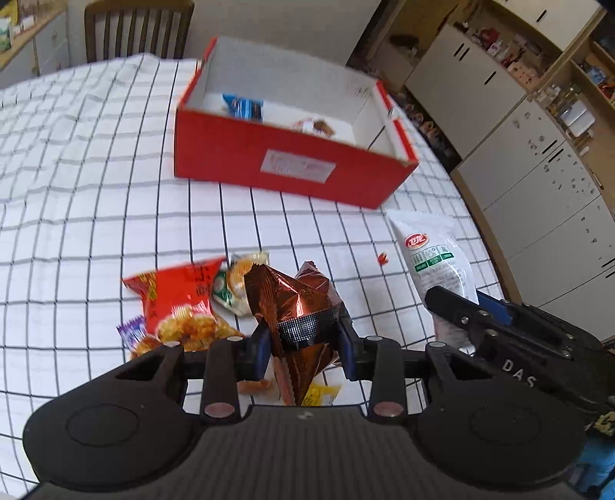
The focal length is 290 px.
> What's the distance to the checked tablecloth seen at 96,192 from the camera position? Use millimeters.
267 millimeters
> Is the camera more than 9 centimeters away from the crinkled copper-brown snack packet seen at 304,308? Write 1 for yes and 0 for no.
1
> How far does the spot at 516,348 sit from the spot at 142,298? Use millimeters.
283 millimeters
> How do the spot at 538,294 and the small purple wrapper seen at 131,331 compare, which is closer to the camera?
The small purple wrapper seen at 131,331
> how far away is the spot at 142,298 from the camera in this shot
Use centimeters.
23.0 centimeters
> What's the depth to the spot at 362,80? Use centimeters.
40.7 centimeters
